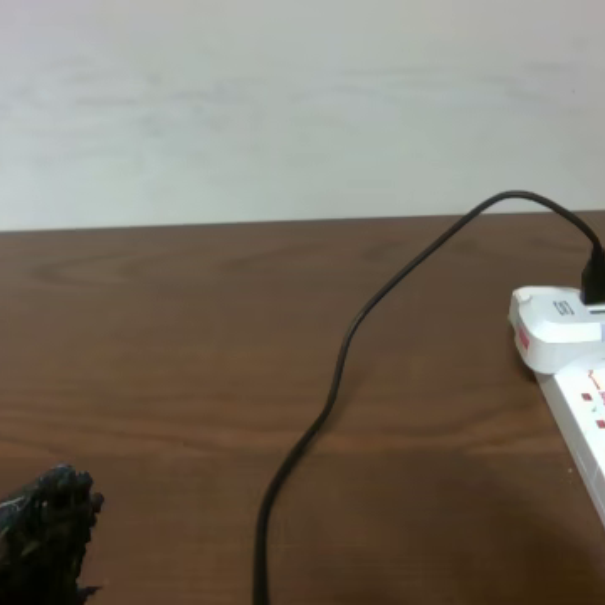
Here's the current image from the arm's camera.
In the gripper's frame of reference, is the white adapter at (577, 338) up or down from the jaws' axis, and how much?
The up/down offset of the white adapter at (577, 338) from the tool axis, in the gripper frame, is 3.3 inches down.
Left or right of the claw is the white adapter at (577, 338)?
Relative to my fingers, the white adapter at (577, 338) is on my right.
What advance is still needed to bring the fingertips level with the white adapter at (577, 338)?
The white adapter at (577, 338) lies ahead of the gripper tips, along the gripper axis, by 8.4 inches.
